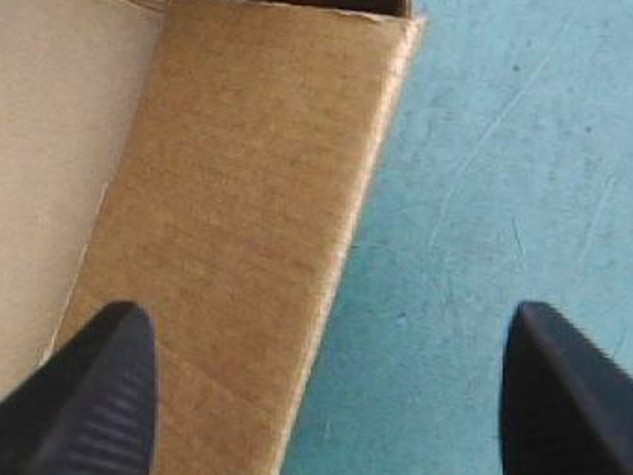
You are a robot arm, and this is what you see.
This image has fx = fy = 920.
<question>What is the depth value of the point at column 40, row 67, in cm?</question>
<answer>approx. 30.0 cm</answer>
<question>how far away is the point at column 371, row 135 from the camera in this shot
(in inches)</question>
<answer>approx. 7.2 in</answer>
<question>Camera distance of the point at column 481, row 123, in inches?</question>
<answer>approx. 12.1 in</answer>
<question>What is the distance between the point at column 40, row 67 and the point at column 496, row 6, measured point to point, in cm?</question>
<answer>approx. 15.4 cm</answer>
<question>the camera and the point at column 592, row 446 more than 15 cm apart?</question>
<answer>no</answer>
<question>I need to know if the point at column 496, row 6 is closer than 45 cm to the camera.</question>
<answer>yes</answer>
